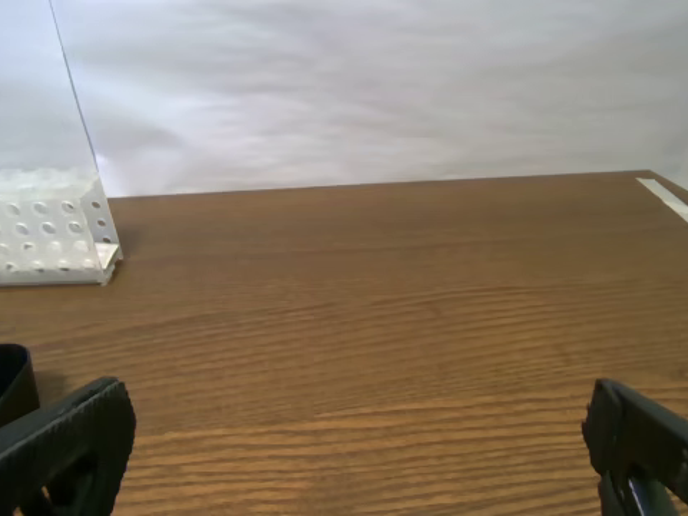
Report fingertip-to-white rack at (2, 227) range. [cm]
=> About 44.1 centimetres straight-line.
